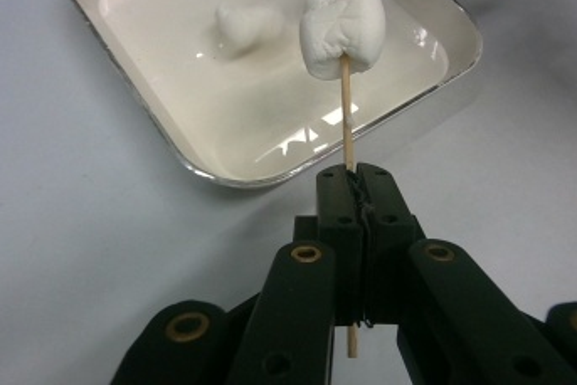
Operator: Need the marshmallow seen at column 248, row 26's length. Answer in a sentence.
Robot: That's around 30 millimetres.
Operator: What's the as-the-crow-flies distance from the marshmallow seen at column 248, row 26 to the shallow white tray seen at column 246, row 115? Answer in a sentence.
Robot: My estimate is 51 millimetres.
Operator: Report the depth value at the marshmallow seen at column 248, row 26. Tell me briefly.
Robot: About 174 millimetres.
